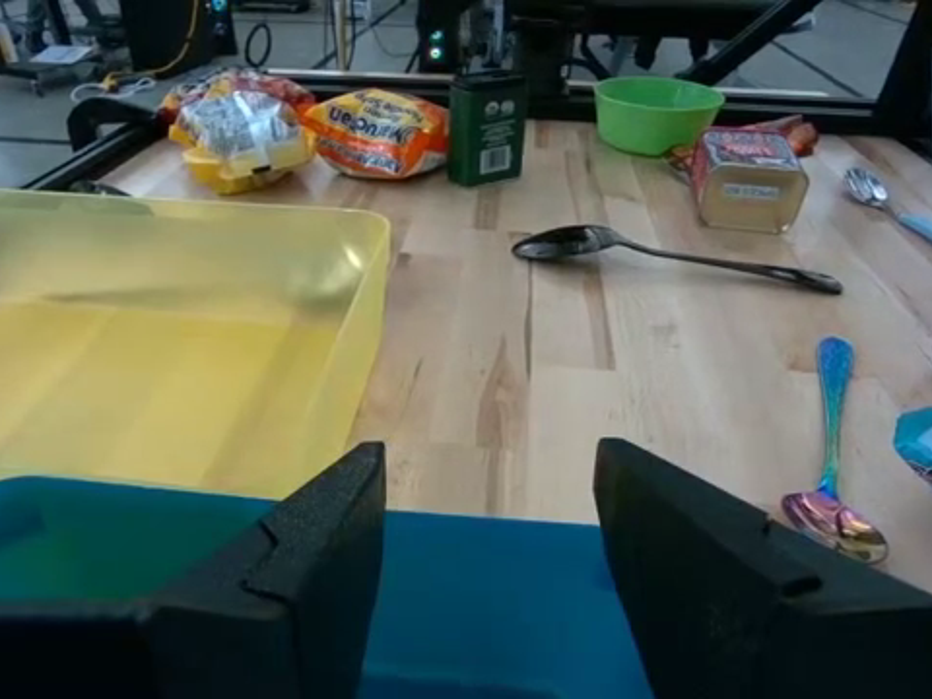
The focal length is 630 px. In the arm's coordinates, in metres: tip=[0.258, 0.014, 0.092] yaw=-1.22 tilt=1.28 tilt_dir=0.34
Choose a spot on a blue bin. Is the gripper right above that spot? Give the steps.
Blue bin: at (63, 564)
Where the gripper would land: below the picture
Gap right in the picture ≈ -0.117 m
Gap up in the picture ≈ 0.032 m
Picture right, in the arm's axes = (cos(yaw), sin(yaw)) = (cos(-1.22), sin(-1.22)) = (0.344, -0.939)
Picture up, in the arm's axes = (-sin(yaw), cos(yaw)) = (0.939, 0.344)
Move = gap right · picture right + gap up · picture up = -0.117 · (0.344, -0.939) + 0.032 · (0.939, 0.344) = (-0.010, 0.121) m
New position = tip + move = (0.258, 0.014) + (-0.010, 0.121) = (0.248, 0.135) m
Length of the move = √((-0.010)² + 0.121²) = 0.121 m
Lined up (within 0.02 m)? 0.121 ≥ 0.02, so no
